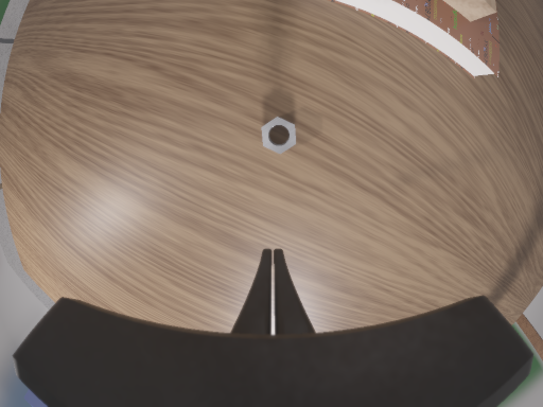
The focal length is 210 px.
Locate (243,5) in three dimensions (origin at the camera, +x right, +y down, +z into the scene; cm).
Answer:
(-1.8, -12.8, 9.6)

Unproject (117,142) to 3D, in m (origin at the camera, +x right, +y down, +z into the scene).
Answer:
(-0.122, -0.048, 0.134)

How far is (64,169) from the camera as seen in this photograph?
0.145m

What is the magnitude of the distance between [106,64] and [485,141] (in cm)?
32.3

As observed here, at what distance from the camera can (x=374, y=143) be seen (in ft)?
0.413

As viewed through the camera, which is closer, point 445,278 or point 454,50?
point 454,50

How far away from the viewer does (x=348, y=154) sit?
0.427 ft

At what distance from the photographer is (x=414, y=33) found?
0.299 ft

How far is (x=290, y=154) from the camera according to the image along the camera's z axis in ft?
0.436

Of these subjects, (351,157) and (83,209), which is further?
(83,209)

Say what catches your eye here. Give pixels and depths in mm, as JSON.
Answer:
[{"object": "nut", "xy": [274, 146], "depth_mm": 122}]

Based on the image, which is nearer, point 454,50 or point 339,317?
point 454,50

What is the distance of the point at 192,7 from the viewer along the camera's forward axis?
9.6 centimetres

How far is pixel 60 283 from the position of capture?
0.733 feet

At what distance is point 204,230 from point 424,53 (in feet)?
0.697

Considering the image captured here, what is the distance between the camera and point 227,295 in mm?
181

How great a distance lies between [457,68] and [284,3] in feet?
0.448

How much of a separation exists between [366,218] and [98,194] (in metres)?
0.230
